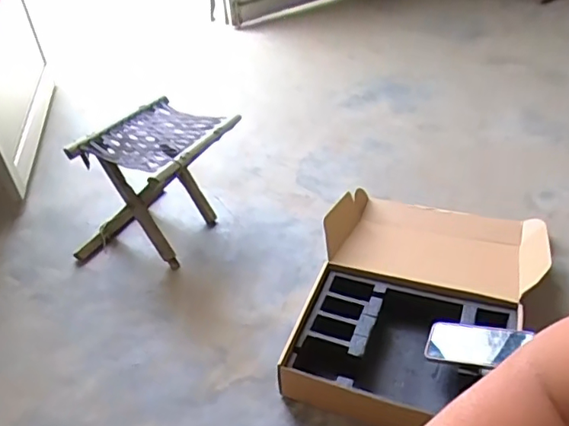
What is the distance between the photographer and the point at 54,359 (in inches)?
41.35

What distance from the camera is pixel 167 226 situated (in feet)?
4.54

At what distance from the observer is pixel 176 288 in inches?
47.19

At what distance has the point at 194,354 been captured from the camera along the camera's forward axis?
1037 mm

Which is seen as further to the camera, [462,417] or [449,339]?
[449,339]

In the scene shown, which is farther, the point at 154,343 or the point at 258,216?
the point at 258,216

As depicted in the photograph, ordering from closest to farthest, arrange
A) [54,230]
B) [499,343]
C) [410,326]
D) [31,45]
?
[499,343] → [410,326] → [54,230] → [31,45]

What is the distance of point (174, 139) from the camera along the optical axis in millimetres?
1270

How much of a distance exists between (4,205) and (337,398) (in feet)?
3.35

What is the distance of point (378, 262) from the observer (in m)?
1.35

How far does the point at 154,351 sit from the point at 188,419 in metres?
0.16

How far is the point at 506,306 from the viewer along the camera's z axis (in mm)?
997

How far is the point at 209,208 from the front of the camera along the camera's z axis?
4.554ft

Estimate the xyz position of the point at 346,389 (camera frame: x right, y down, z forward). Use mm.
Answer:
(99, 281, 879)

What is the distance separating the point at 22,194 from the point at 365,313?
1018 mm

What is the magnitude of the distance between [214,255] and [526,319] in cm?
69.6

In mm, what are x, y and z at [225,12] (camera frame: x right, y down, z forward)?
(-290, -978, 2690)

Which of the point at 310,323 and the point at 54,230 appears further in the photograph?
the point at 54,230

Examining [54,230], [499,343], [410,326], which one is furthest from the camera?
[54,230]

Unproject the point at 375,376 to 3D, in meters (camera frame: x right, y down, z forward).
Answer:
(0.154, 0.279, 0.940)

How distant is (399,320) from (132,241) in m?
0.68

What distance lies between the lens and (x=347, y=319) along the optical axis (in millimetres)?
1009
